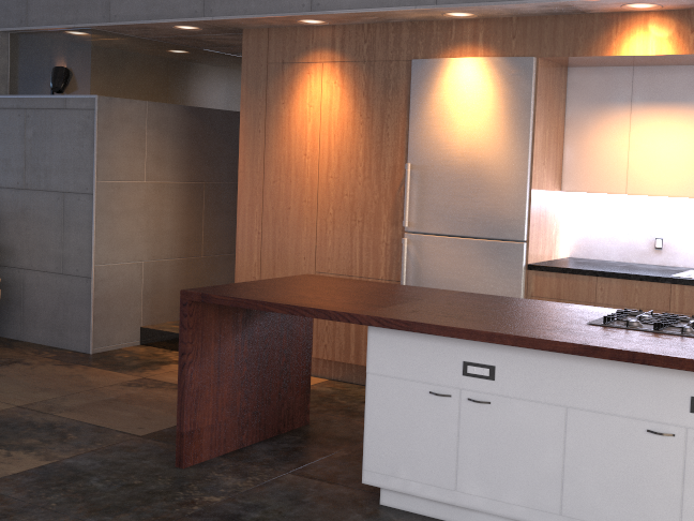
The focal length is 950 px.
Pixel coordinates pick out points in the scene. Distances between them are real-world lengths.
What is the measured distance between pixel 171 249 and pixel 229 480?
4.09 m

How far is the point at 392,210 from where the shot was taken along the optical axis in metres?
6.97

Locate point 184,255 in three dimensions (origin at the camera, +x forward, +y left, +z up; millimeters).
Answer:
(8930, 1497, 48)

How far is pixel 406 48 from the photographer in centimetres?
681

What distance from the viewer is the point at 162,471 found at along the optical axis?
5.15 m

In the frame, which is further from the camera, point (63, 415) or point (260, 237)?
point (260, 237)

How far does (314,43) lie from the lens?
7.26 metres

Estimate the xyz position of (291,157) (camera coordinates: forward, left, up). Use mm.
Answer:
(7444, 428, 809)

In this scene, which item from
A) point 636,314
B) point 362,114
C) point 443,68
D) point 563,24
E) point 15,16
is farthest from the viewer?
point 15,16

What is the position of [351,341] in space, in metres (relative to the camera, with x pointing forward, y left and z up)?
(7.24, -0.04, -0.61)

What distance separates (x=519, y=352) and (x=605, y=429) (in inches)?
19.5

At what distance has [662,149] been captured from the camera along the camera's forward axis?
251 inches

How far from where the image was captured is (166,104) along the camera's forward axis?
8.56 m

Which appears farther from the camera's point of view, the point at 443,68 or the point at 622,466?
the point at 443,68

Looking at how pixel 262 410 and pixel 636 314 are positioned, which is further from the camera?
pixel 262 410

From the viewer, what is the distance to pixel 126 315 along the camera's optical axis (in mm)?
8408

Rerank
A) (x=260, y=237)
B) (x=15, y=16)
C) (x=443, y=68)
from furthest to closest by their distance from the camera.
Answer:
(x=15, y=16) > (x=260, y=237) > (x=443, y=68)

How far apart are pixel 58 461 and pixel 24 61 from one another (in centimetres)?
451

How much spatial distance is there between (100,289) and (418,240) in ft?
9.59

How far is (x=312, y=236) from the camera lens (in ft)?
24.2

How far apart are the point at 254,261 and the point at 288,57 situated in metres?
1.64

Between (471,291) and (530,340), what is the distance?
8.37ft

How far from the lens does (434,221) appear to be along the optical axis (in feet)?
22.0
